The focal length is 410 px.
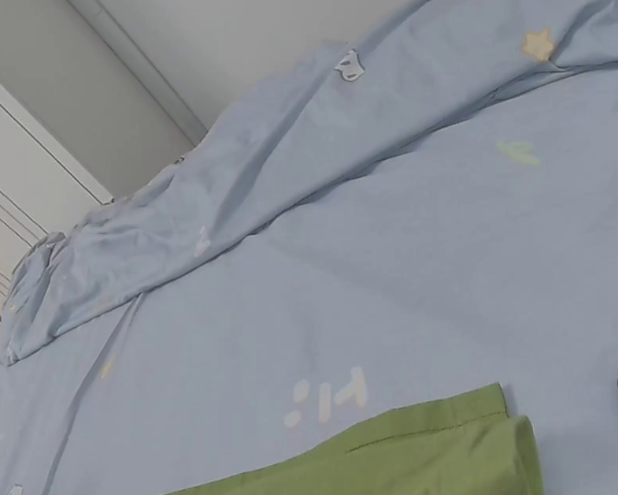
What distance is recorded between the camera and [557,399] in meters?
0.144

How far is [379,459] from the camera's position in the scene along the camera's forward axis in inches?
5.41

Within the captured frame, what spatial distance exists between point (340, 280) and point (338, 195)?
126 millimetres

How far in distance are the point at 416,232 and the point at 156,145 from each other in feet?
4.274

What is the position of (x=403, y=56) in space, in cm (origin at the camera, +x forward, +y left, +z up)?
(41.7, -9.3, 19.7)

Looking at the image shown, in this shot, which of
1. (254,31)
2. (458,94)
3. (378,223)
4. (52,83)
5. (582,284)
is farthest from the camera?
(254,31)

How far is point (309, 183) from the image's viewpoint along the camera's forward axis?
16.00 inches

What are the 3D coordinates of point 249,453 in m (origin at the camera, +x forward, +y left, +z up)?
(0.207, 0.034, -0.114)

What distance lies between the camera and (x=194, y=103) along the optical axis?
1.503 meters

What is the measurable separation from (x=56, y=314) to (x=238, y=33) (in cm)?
109.3

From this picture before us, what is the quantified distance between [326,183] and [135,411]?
0.887 feet

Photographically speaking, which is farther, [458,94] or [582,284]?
[458,94]

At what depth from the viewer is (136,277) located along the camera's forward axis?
1.692 ft

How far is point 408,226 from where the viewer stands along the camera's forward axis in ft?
0.959

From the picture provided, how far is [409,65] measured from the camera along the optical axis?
0.405 m

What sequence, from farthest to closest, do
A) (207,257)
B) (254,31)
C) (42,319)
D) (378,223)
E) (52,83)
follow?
(254,31), (52,83), (42,319), (207,257), (378,223)

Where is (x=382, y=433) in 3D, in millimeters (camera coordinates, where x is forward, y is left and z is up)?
(159, -32, -78)

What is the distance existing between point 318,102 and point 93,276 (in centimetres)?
41.4

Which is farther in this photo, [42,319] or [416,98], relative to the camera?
[42,319]

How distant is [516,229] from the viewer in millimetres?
234

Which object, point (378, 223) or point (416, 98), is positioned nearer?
point (378, 223)

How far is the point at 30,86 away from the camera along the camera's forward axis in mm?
1023

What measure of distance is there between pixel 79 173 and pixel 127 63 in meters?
0.535
